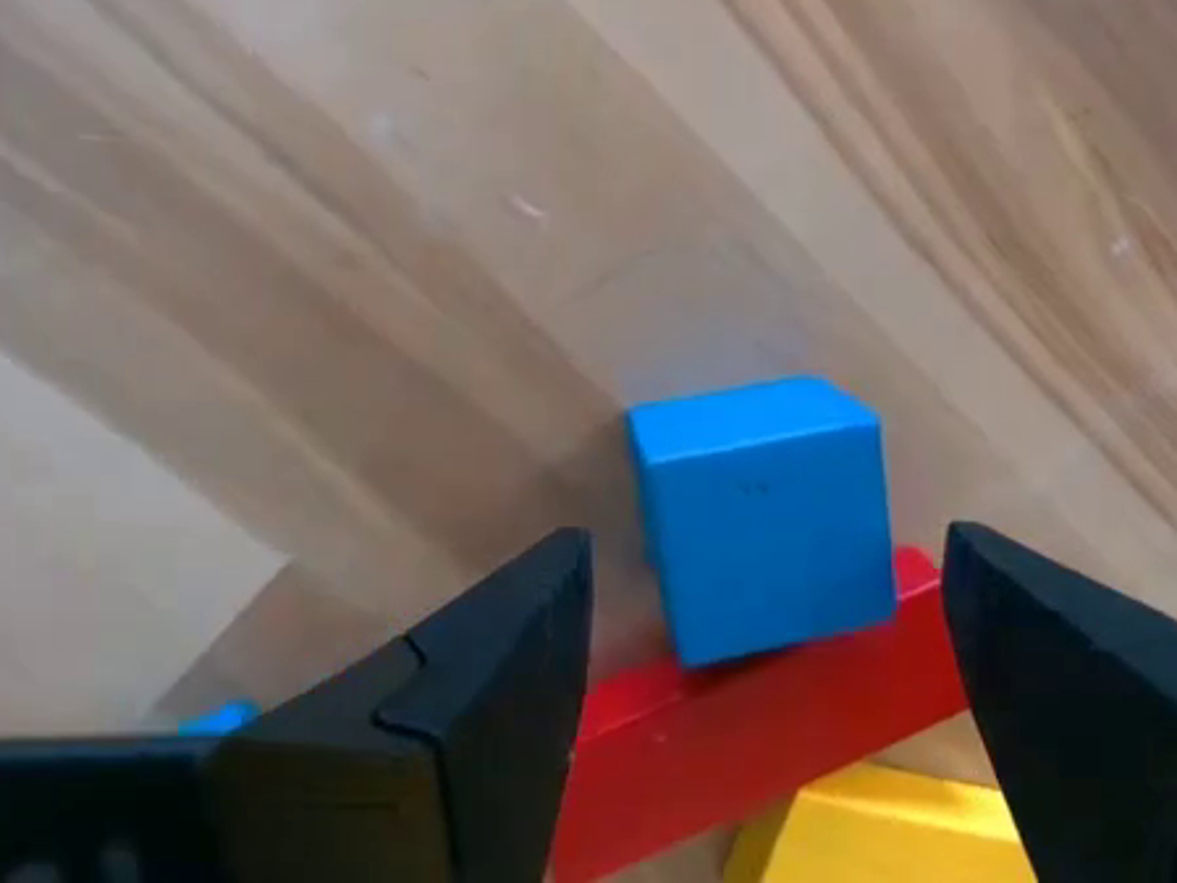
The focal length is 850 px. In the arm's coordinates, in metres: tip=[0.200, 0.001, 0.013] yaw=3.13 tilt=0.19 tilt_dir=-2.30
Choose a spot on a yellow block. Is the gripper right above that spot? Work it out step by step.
Yellow block: pixel (853, 839)
Spot straight below the gripper: (775, 552)
Offset right in the image ≈ 0.018 m
Offset up in the image ≈ -0.059 m
Image right, in the arm's axes = (cos(yaw), sin(yaw)) = (cos(3.13), sin(3.13)) = (-1.000, 0.012)
Image up, in the arm's axes = (-sin(yaw), cos(yaw)) = (-0.012, -1.000)
Move = offset right · image right + offset up · image up = 0.018 · (-1.000, 0.012) + (-0.059) · (-0.012, -1.000) = (-0.017, 0.059) m
Goal = tip + move = (0.200, 0.001) + (-0.017, 0.059) = (0.183, 0.060) m
Length of the move = √((-0.017)² + 0.059²) = 0.061 m
Lined up (within 0.02 m)? 0.061 ≥ 0.02, so no
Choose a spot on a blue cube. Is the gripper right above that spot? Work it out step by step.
Blue cube: pixel (756, 509)
Spot straight below the gripper: (775, 552)
Offset right in the image ≈ -0.003 m
Offset up in the image ≈ 0.006 m
Image right, in the arm's axes = (cos(yaw), sin(yaw)) = (cos(3.13), sin(3.13)) = (-1.000, 0.012)
Image up, in the arm's axes = (-sin(yaw), cos(yaw)) = (-0.012, -1.000)
Move = offset right · image right + offset up · image up = -0.003 · (-1.000, 0.012) + 0.006 · (-0.012, -1.000) = (0.003, -0.006) m
Goal = tip + move = (0.200, 0.001) + (0.003, -0.006) = (0.203, -0.005) m
Length of the move = √(0.003² + (-0.006)²) = 0.007 m
Lined up (within 0.02 m)? 0.007 < 0.02, so yes
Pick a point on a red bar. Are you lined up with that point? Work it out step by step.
Red bar: pixel (735, 700)
Spot straight below the gripper: (775, 552)
Offset right in the image ≈ -0.003 m
Offset up in the image ≈ -0.029 m
Image right, in the arm's axes = (cos(yaw), sin(yaw)) = (cos(3.13), sin(3.13)) = (-1.000, 0.012)
Image up, in the arm's axes = (-sin(yaw), cos(yaw)) = (-0.012, -1.000)
Move = offset right · image right + offset up · image up = -0.003 · (-1.000, 0.012) + (-0.029) · (-0.012, -1.000) = (0.003, 0.029) m
Goal = tip + move = (0.200, 0.001) + (0.003, 0.029) = (0.203, 0.030) m
Length of the move = √(0.003² + 0.029²) = 0.029 m
Lined up (within 0.02 m)? 0.029 ≥ 0.02, so no
